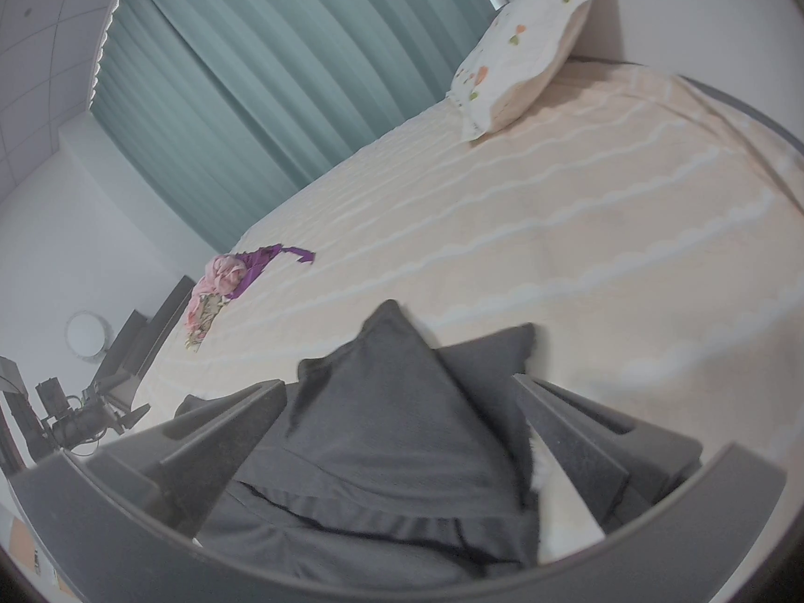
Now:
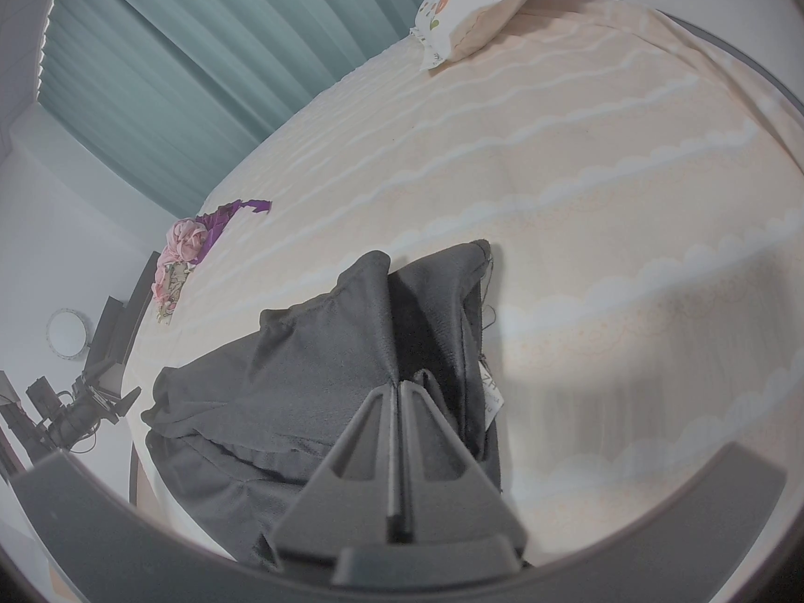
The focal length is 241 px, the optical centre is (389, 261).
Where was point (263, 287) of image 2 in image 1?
[306, 338]
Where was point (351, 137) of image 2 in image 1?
[396, 200]
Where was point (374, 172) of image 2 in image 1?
[422, 240]
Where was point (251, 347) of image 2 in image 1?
[292, 393]
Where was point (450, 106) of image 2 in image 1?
[493, 181]
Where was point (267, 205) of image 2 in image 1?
[311, 256]
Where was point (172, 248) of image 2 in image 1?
[209, 280]
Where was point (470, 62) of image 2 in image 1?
[508, 134]
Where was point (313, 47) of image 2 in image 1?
[355, 103]
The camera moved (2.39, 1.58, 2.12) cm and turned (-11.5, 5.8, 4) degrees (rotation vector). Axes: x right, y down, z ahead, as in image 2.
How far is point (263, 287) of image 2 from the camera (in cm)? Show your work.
Same point in image 1: (306, 338)
Lens distortion: too large to triangulate
Estimated depth ≈ 27.6 cm
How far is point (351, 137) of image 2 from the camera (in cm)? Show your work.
Same point in image 1: (396, 200)
Lens distortion: too large to triangulate
Estimated depth ≈ 37.2 cm
